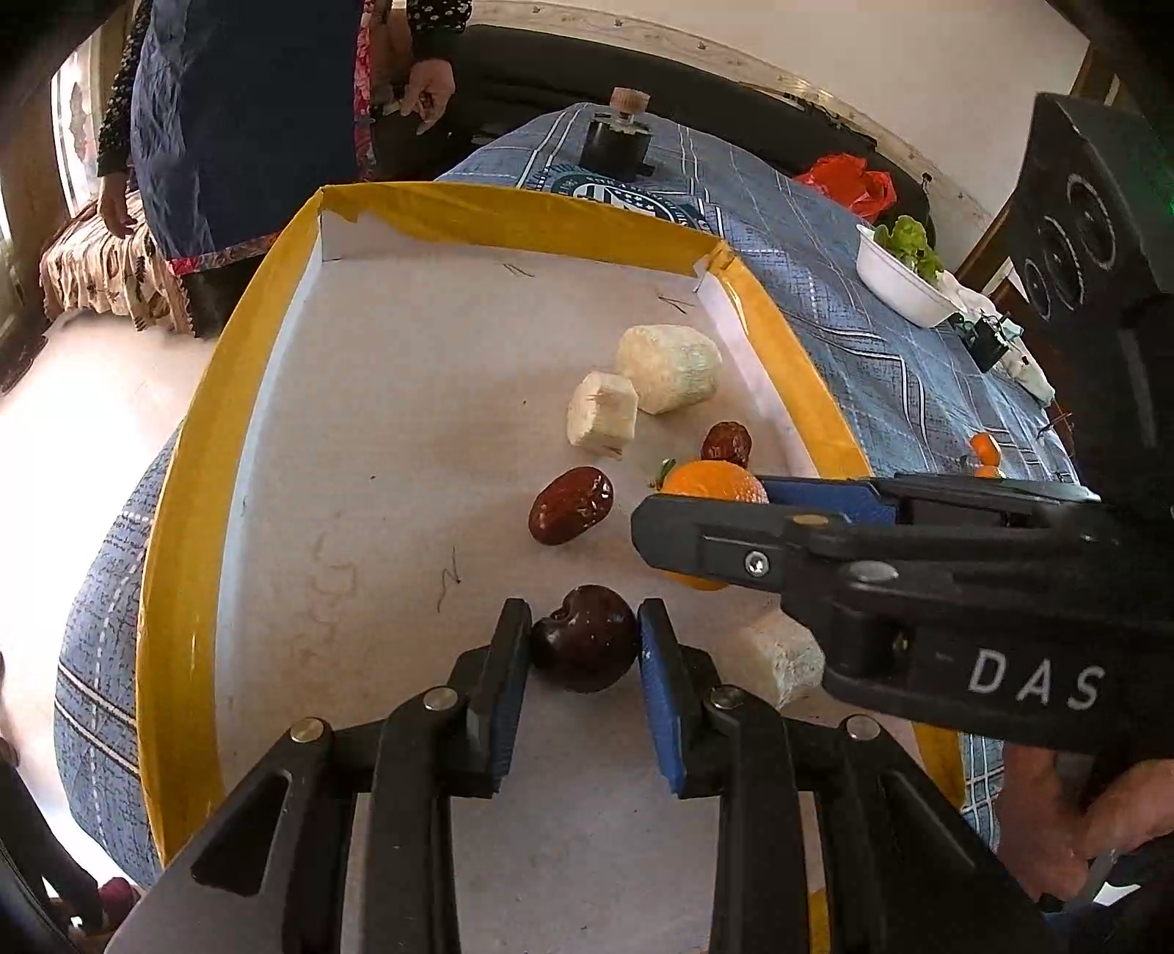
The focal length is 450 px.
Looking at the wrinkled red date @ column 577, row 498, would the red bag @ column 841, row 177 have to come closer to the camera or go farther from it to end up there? closer
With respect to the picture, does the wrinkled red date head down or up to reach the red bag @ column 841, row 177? up
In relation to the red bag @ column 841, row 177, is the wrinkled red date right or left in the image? left
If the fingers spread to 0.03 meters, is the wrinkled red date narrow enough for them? yes
